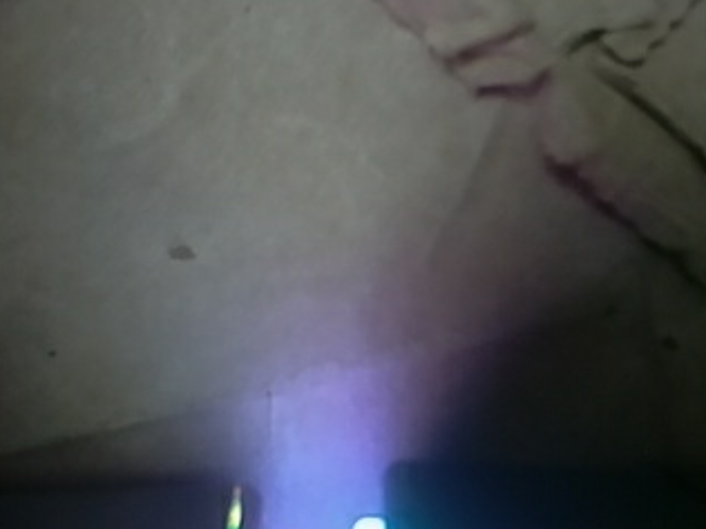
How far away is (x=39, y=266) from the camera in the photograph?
0.208 feet

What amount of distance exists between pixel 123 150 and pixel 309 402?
0.089 ft

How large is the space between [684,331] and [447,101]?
0.03m

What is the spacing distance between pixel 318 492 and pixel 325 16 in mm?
41

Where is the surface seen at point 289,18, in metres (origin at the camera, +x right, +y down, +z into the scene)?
(-0.005, -0.021, 0.063)

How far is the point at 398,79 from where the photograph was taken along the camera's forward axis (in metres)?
0.06

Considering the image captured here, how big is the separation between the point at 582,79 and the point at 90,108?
4.2 centimetres

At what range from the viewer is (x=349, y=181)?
6.3 centimetres

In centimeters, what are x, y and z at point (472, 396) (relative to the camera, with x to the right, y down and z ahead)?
(1.0, 1.1, 6.4)

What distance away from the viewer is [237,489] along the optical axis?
6.5cm

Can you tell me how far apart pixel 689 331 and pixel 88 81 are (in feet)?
0.18

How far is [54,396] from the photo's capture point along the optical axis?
0.209 feet

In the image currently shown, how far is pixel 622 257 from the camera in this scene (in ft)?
0.21

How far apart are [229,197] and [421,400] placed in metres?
0.02

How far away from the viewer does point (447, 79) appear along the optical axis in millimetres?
63

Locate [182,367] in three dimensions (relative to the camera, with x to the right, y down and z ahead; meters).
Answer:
(-0.015, 0.009, 0.064)

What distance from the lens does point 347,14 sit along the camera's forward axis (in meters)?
0.06

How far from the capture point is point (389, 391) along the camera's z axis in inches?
2.53
